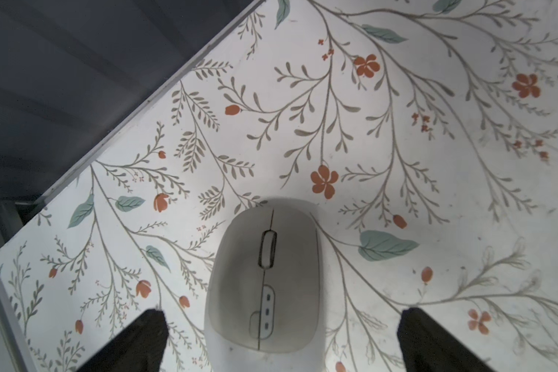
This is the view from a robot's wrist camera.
<question>Does the extended centerline of the gripper come within 1.2 cm of the white mouse at pixel (263, 329)?</question>
<answer>No</answer>
<question>how much further does the gripper need to advance to be level with the white mouse at pixel (263, 329)
Measure in cm.</question>
<answer>1.5</answer>
<question>Tell me whether the jaws would still fall short of the light grey mouse at pixel (263, 288) once pushed 4 cm along their axis.</question>
<answer>No</answer>
<question>In the left-right direction, how far is the light grey mouse at pixel (263, 288) from the fingers, in cm?</question>
<answer>left by 0.8</answer>
